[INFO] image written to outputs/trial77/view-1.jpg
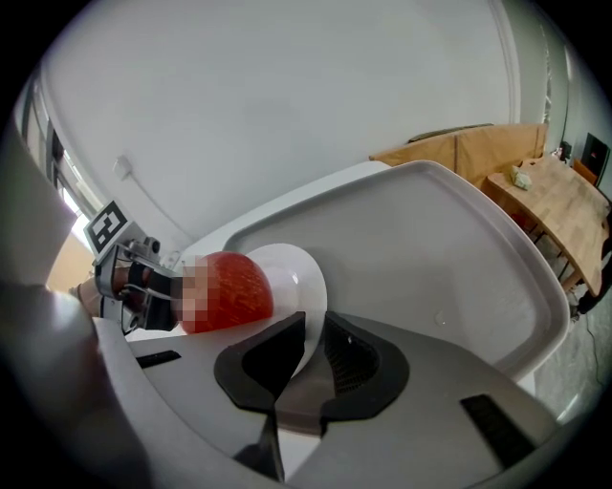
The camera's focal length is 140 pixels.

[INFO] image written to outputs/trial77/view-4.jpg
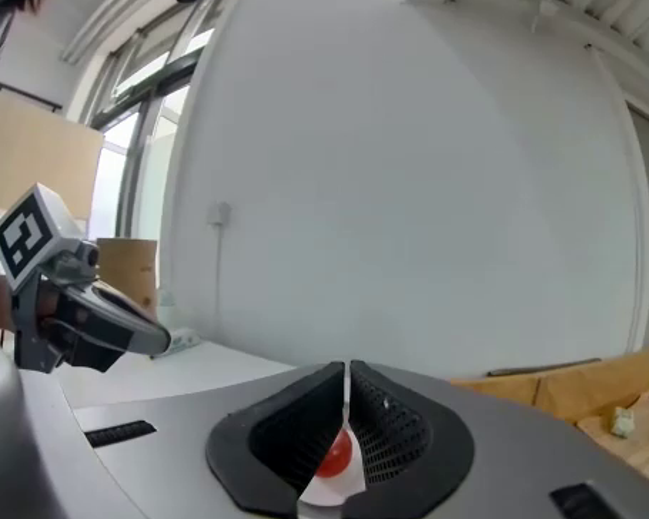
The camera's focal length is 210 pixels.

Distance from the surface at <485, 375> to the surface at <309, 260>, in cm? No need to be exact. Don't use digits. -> Seventy-six centimetres.
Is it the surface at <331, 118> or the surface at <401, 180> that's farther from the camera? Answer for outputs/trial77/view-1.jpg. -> The surface at <331, 118>.
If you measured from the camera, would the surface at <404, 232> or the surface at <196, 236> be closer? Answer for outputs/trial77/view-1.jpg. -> The surface at <404, 232>.
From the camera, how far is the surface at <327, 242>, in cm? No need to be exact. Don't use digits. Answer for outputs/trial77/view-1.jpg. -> Eighteen centimetres.
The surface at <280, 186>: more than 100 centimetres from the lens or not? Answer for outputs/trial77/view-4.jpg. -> No.
